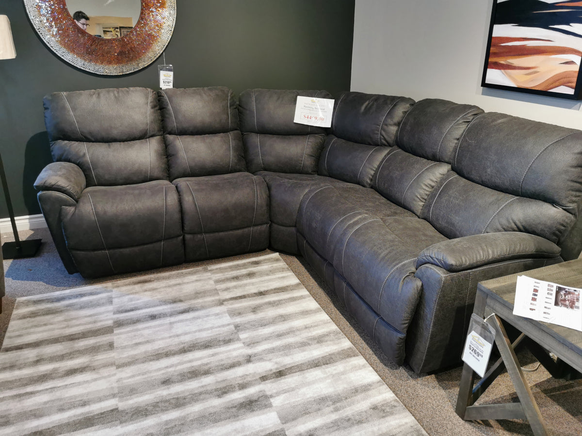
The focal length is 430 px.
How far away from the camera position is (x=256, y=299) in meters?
2.47

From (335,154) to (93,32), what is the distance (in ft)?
6.51

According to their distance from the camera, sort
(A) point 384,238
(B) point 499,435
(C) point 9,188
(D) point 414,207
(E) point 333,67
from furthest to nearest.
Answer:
(E) point 333,67, (C) point 9,188, (D) point 414,207, (A) point 384,238, (B) point 499,435

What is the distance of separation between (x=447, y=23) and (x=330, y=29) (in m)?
1.21

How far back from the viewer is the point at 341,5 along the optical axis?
3781 mm

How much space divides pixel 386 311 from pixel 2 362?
5.81 feet

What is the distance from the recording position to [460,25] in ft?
9.18

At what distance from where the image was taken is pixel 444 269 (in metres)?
1.71

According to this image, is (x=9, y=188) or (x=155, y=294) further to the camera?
(x=9, y=188)

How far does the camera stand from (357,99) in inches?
126

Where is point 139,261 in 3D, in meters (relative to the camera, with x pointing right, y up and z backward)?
(-0.95, -0.27, -2.70)

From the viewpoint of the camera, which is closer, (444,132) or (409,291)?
(409,291)

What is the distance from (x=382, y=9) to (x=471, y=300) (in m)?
2.70

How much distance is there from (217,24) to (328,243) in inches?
85.4

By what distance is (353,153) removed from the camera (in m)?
3.07

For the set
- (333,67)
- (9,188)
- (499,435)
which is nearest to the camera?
(499,435)

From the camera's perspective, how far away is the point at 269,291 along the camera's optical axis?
8.38 feet

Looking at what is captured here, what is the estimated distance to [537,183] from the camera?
192 centimetres

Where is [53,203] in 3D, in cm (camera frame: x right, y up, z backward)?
(-134, 8, -244)

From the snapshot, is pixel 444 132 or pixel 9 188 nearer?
pixel 444 132

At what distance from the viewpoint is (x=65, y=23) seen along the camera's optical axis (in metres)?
3.08

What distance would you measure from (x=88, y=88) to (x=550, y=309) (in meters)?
3.32

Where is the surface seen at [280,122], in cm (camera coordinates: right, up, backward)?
(-8, 74, -332)
